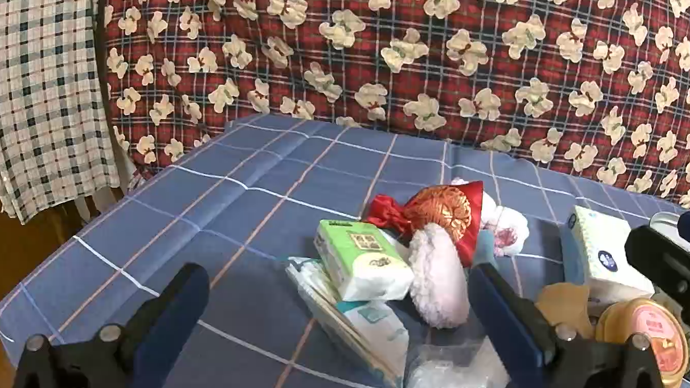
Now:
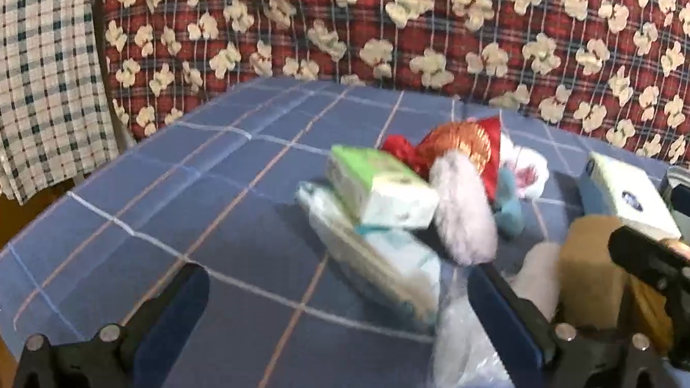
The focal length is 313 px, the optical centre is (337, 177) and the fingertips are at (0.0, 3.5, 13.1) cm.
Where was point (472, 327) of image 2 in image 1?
[436, 387]
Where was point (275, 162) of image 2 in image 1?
[269, 217]
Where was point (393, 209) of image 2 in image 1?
[371, 288]
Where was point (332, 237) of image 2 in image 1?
[317, 308]
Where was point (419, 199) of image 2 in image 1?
[395, 278]
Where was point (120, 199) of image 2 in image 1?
[126, 249]
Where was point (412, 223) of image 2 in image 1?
[388, 297]
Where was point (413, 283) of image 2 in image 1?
[384, 354]
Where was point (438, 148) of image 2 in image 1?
[422, 212]
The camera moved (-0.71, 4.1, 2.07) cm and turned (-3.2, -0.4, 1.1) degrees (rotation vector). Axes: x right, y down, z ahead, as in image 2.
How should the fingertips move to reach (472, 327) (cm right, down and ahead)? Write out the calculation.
Match in image 1: (436, 387)
Lens distortion: too large to triangulate
Estimated depth ≈ 13.9 cm
Right of the camera ≈ 7.1 cm
Down from the camera ≈ 7.8 cm
Offset = (right, down, depth) - fingertips = (7.1, 7.8, 13.9) - (0.0, 3.5, 13.1) = (7.1, 4.3, 0.8) cm
Would the fingertips close on that exact spot? no
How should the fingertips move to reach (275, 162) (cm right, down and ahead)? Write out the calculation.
Match in image 1: (269, 217)
Lens distortion: small
Without the rotation = (269, 217) rotated by (3.2, 0.4, -1.1) degrees = (272, 201)
Shift in y = 201 - 162 = 39 px
Pixels from centre = 201 - 177 = 24 px
Depth = (focal length * move down - pixels from centre * move ahead) / shift = (313 * 4.1 - 24 * 2.07) / 39 = (1283.3 - 49.68) / 39 = 1233.62 / 39 = 31.6 cm
Right of the camera = (x - centre x) * depth / focal length = (275 - 337) * 31.6 / 313 = -6.3 cm
Down from the camera = (y - centre y) * depth / focal length = (162 - 177) * 31.6 / 313 = -1.5 cm
Offset = (right, down, depth) - fingertips = (-6.3, -1.5, 31.6) - (0.0, 3.5, 13.1) = (-6.3, -5.0, 18.5) cm
Would the fingertips close on that exact spot? no
